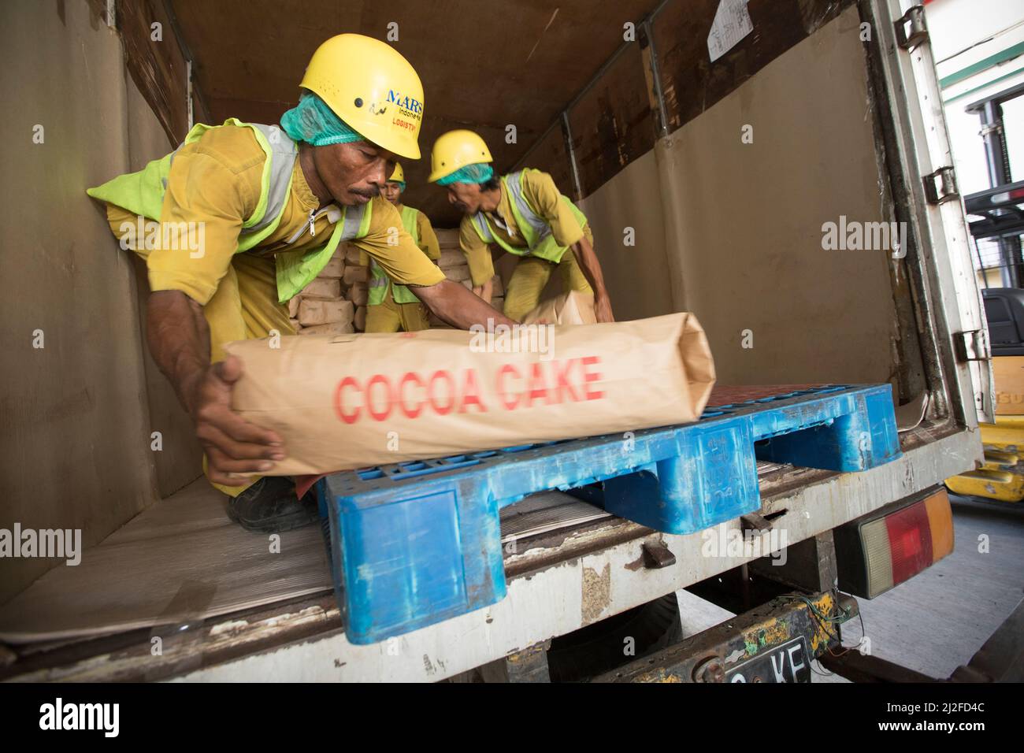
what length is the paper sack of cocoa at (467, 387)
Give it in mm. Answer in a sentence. It's about 685 mm long.
